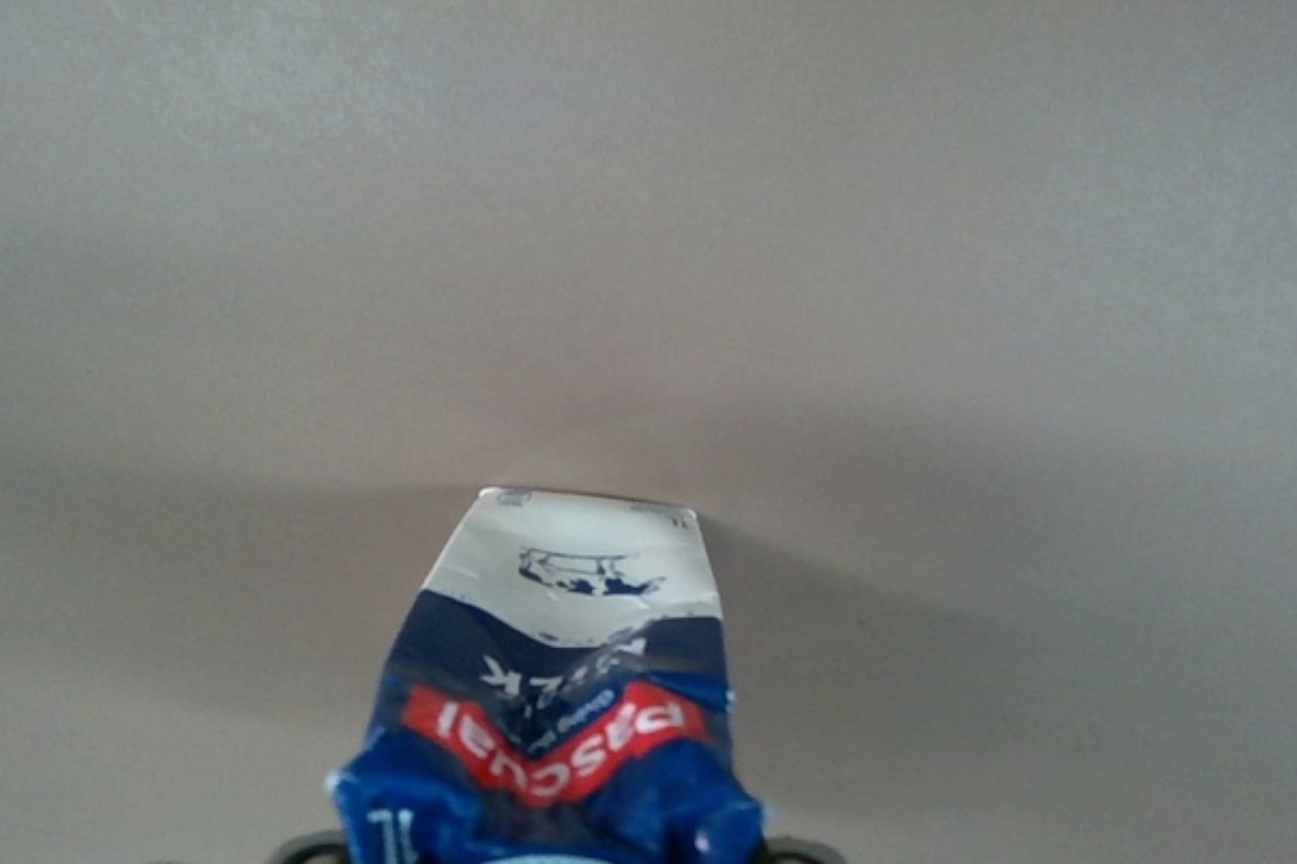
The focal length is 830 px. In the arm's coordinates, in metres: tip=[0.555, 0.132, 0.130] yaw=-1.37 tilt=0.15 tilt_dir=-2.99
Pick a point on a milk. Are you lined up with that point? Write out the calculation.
Milk: at (556, 710)
Where the gripper would land: (594, 566)
Offset right in the picture ≈ -0.002 m
Offset up in the picture ≈ 0.027 m, ignoring height (the point only appears below the landing spot because of the viewpoint)
Picture right, in the arm's axes = (cos(yaw), sin(yaw)) = (cos(-1.37), sin(-1.37)) = (0.199, -0.980)
Picture up, in the arm's axes = (-sin(yaw), cos(yaw)) = (0.980, 0.199)
Move = offset right × picture right + offset up × picture up = -0.002 × (0.199, -0.980) + 0.027 × (0.980, 0.199) = (0.026, 0.007) m
Target = tip + move = (0.555, 0.132) + (0.026, 0.007) = (0.581, 0.139) m
Distance to move = √(0.026² + 0.007²) = 0.027 m
Lined up (within 0.02 m)? 0.027 ≥ 0.02, so no
